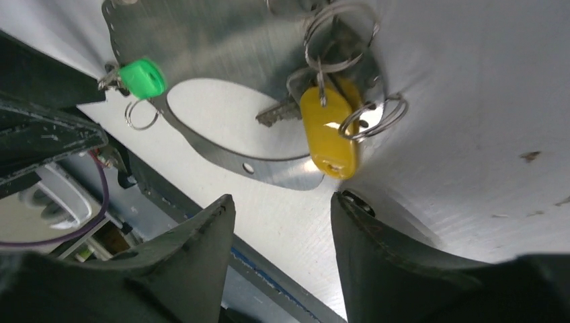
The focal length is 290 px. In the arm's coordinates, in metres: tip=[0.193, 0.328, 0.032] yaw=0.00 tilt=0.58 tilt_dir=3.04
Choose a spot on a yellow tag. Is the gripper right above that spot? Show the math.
Yellow tag: at (327, 128)
Going straight down, the gripper lands at: (299, 177)
Error right in the image ≈ 0.016 m
Error up in the image ≈ 0.048 m
Image right, in the arm's axes = (cos(yaw), sin(yaw)) = (cos(0.00), sin(0.00)) = (1.000, 0.000)
Image up, in the arm's axes = (-sin(yaw), cos(yaw)) = (0.000, 1.000)
Move = error right * image right + error up * image up = 0.016 * (1.000, 0.000) + 0.048 * (0.000, 1.000) = (0.016, 0.048) m
Goal = tip + move = (0.193, 0.328) + (0.016, 0.048) = (0.209, 0.376) m
Distance to move = sqrt(0.016^2 + 0.048^2) = 0.051 m
Lined up (within 0.02 m)? 0.051 >= 0.02, so no
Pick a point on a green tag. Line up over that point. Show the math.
Green tag: at (141, 79)
Going straight down, the gripper lands at: (299, 177)
Error right in the image ≈ -0.113 m
Error up in the image ≈ 0.027 m
Image right, in the arm's axes = (cos(yaw), sin(yaw)) = (cos(0.00), sin(0.00)) = (1.000, 0.000)
Image up, in the arm's axes = (-sin(yaw), cos(yaw)) = (0.000, 1.000)
Move = error right * image right + error up * image up = -0.113 * (1.000, 0.000) + 0.027 * (0.000, 1.000) = (-0.113, 0.027) m
Goal = tip + move = (0.193, 0.328) + (-0.113, 0.027) = (0.080, 0.355) m
Distance to move = sqrt((-0.113)^2 + 0.027^2) = 0.116 m
Lined up before the move (within 0.02 m)? 0.116 >= 0.02, so no
